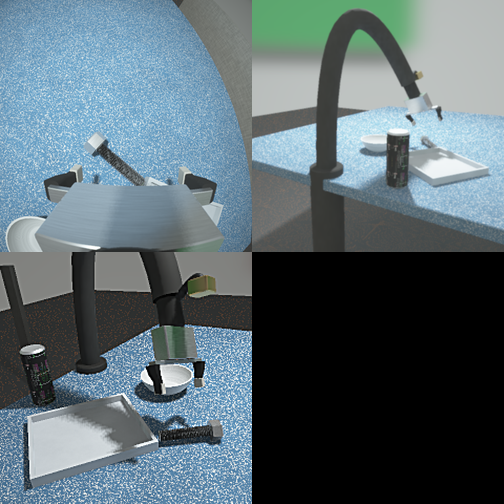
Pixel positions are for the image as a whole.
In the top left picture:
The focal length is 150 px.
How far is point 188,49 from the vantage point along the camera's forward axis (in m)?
0.399

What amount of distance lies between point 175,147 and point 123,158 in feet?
0.349

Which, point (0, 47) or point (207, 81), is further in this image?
point (207, 81)

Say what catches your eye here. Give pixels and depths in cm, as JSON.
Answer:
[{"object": "bowl", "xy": [23, 235], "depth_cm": 14.6}, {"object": "bolt", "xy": [113, 158], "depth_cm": 21.4}]

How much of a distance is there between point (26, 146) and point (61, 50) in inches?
8.38

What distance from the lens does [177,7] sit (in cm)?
51.7

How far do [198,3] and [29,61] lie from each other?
36.53 inches

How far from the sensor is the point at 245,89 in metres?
0.462

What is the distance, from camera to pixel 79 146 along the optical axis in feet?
0.747

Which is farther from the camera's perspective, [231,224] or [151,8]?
[151,8]

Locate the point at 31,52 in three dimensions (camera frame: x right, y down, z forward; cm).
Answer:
(-21.4, -16.3, 25.1)

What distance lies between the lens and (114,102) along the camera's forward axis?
268 mm

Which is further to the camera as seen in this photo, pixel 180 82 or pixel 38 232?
pixel 180 82

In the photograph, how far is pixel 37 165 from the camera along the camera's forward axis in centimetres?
19.8

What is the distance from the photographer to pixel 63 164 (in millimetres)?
212

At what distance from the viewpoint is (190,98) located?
32.7 centimetres

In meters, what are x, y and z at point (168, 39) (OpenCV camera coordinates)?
(0.130, -0.267, 0.383)

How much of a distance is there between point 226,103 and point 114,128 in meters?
0.363
